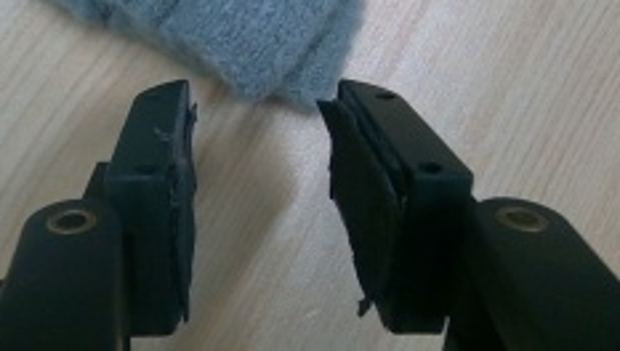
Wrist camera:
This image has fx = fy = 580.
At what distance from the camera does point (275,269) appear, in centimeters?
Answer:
12.4 centimeters
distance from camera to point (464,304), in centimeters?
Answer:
8.0 centimeters
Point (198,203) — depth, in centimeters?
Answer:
11.8 centimeters
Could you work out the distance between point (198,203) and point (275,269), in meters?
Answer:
0.022 meters
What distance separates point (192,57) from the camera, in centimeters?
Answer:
11.3 centimeters
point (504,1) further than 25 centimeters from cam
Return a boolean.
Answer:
false
